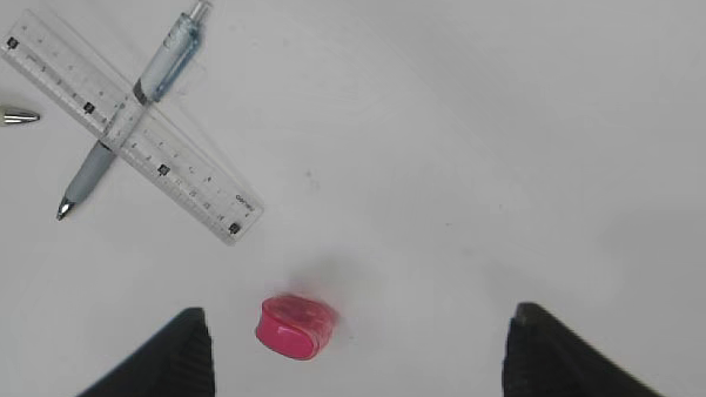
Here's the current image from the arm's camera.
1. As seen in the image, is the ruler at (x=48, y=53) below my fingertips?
No.
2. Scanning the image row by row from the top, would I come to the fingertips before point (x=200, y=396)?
Yes.
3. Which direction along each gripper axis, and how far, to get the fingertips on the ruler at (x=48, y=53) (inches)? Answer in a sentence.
The move that takes the tool tip to the ruler, in its own frame, is 6.2 inches left, 0.7 inches up and 8.5 inches forward.
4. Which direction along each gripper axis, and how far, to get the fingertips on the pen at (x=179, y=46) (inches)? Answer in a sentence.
The move that takes the tool tip to the pen at (x=179, y=46), in its own frame, is 3.5 inches left, 0.8 inches up and 8.4 inches forward.
